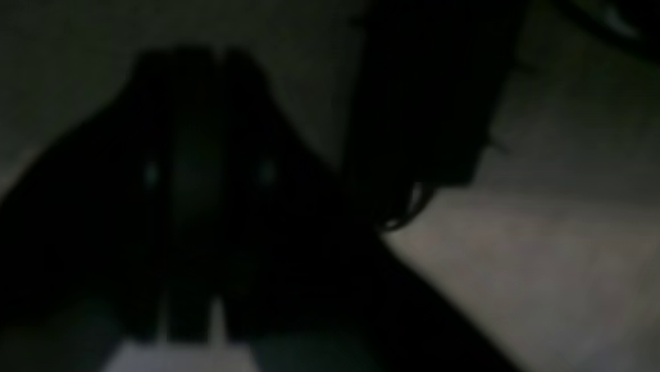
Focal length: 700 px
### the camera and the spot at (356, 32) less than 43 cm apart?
Nope

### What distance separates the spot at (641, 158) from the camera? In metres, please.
0.808 m

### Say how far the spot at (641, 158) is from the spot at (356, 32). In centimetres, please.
34.5 cm

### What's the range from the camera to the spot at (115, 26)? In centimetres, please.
63.4 cm

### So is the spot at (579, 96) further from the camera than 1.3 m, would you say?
Nope

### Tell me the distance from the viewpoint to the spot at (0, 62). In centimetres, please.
64.1 cm

